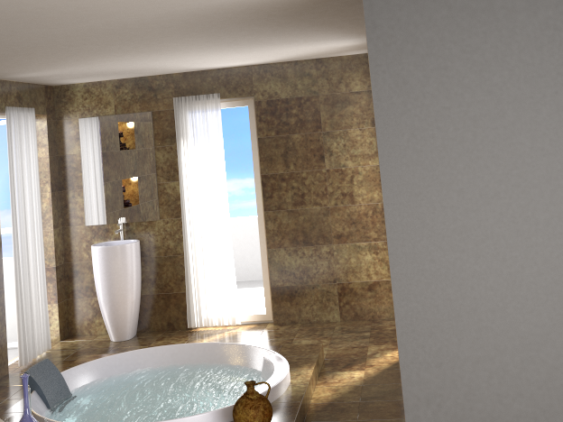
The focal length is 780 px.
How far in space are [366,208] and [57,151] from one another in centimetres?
316

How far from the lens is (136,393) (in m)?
5.79

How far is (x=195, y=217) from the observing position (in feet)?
25.4

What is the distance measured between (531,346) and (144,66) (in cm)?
431

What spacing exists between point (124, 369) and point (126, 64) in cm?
243

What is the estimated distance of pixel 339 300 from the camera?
7648 mm

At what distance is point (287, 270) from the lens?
7.70 metres

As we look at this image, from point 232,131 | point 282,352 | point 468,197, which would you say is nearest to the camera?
point 468,197

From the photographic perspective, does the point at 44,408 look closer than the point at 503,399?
No

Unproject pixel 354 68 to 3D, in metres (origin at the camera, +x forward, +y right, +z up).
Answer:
(7.39, 0.70, 1.35)

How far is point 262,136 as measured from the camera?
7596 mm

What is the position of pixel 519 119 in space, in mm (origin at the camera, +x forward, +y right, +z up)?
(3544, 1083, 415)

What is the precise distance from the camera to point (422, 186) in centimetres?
364

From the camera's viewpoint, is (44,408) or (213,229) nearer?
(44,408)

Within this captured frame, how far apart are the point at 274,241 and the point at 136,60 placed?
7.64 feet

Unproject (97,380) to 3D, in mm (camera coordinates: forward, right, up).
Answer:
(6170, -1374, -1235)

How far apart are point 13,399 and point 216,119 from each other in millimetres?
3009

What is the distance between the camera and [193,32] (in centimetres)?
495

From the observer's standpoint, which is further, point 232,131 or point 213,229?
point 232,131

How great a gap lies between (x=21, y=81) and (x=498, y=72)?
5.01 metres

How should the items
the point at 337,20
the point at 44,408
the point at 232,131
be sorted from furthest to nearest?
1. the point at 232,131
2. the point at 44,408
3. the point at 337,20

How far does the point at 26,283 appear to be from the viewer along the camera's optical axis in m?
7.14

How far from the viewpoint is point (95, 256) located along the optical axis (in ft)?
24.8
